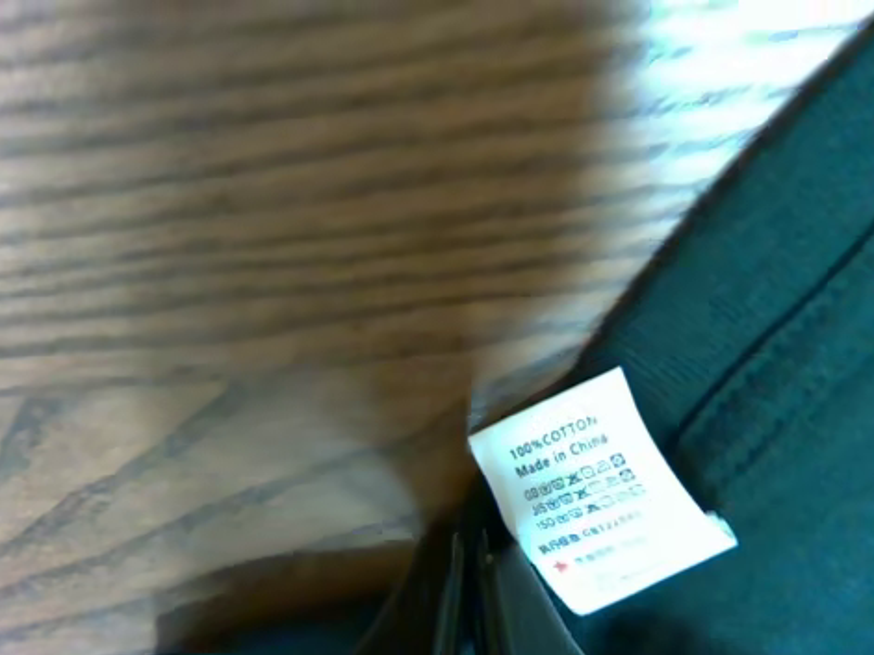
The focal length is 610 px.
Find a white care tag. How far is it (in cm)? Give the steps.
Pixel: (613, 529)
Edges: (512, 533), (663, 462)
Apparent span = √((663 - 512)² + (533 - 462)²) = 167 px
Physical span ≈ 2.4 cm
Depth = focal length × physical span / apparent span = 610 × 2.4 / 167 = 8.8 cm
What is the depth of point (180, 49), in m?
0.070
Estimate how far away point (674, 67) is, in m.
0.067
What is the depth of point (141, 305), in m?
0.085
